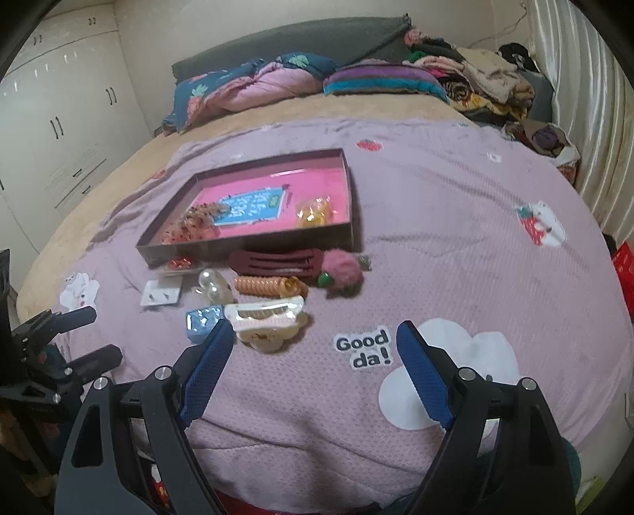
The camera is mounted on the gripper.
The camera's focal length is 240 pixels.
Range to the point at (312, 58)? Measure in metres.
1.003 metres
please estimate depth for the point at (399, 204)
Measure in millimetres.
307 millimetres
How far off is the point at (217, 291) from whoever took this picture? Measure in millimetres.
228 millimetres
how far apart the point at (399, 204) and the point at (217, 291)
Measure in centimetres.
24.8 centimetres
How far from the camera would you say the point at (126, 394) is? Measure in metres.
0.057 metres
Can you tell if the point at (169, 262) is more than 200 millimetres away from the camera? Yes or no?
yes
